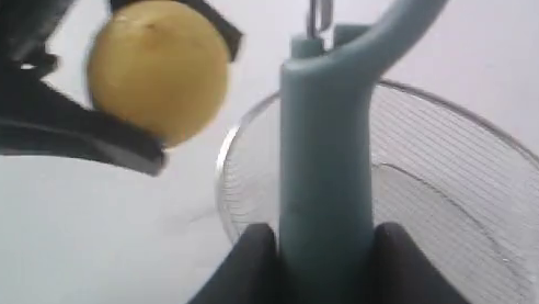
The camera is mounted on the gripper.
need width of the lemon
I need it in m. Answer: About 0.056 metres, judging by the image.
Find the distance between the peeler handle and the camera. I need it in m. Answer: About 0.101 metres.
I want to know how far the lemon is from the camera. I need it in m. Answer: 0.210 metres, roughly.
